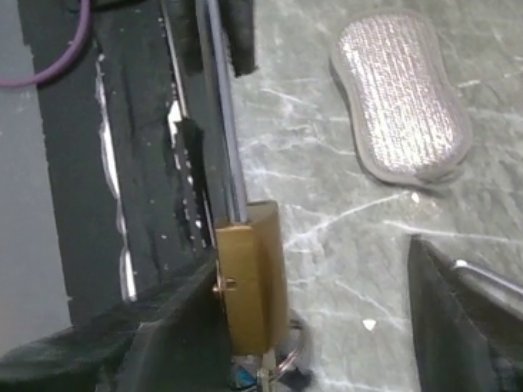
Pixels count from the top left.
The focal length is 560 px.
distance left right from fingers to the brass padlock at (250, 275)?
1.3 cm to the left.
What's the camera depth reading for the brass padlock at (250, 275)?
Approx. 11.1 cm.
